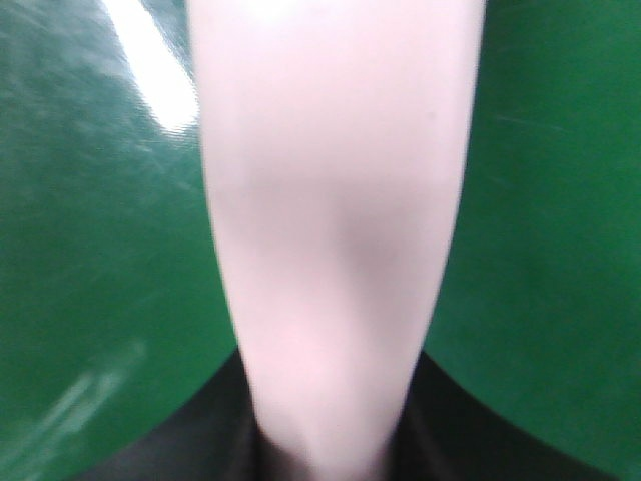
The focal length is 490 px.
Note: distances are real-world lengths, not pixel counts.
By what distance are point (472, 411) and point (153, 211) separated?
15.1 centimetres

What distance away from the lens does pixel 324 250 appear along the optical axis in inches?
3.05

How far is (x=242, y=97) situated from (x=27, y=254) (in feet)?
0.55

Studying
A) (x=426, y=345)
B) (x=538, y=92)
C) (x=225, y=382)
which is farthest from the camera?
(x=426, y=345)

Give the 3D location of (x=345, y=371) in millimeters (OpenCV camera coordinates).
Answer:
(4, 26, 87)

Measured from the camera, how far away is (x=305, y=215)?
76mm

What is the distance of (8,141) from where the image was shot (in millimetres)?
190

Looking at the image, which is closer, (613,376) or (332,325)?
(332,325)

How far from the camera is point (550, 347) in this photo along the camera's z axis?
0.689 feet

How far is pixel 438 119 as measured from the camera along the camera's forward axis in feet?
0.25

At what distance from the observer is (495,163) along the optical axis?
0.19 metres

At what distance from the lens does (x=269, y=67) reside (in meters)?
0.07

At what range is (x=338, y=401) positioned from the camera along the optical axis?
8.1 centimetres

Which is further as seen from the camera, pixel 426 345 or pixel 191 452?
pixel 426 345

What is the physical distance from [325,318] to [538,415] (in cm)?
18.0

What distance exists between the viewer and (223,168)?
79 mm

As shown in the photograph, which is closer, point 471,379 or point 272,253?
point 272,253

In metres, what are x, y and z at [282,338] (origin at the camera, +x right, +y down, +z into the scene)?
(-0.007, 0.019, 0.082)

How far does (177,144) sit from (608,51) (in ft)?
0.53

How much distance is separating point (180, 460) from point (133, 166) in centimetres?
14.9

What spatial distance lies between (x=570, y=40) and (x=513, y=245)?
7.8 cm

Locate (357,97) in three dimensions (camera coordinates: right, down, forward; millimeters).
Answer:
(5, -18, 72)

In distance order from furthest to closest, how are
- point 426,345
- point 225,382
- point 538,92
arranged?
point 426,345 → point 538,92 → point 225,382
